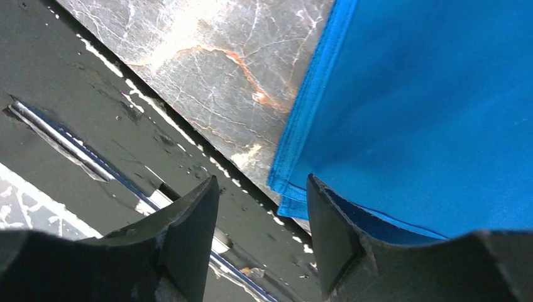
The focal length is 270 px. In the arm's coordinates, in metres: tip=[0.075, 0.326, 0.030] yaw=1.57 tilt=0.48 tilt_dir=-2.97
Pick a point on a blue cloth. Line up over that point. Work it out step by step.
Blue cloth: pixel (408, 130)
Where the gripper would land: (266, 162)
Gap right in the image ≈ 0.081 m
Gap up in the image ≈ 0.025 m
Image right, in the arm's axes = (cos(yaw), sin(yaw)) = (cos(1.57), sin(1.57)) = (0.001, 1.000)
Image up, in the arm's axes = (-sin(yaw), cos(yaw)) = (-1.000, 0.001)
Move = gap right × image right + gap up × image up = 0.081 × (0.001, 1.000) + 0.025 × (-1.000, 0.001) = (-0.025, 0.081) m
Target = tip + move = (0.075, 0.326) + (-0.025, 0.081) = (0.050, 0.407) m
Distance to move = √((-0.025)² + 0.081²) = 0.085 m
Lined up before moving (within 0.02 m)? 0.085 ≥ 0.02, so no
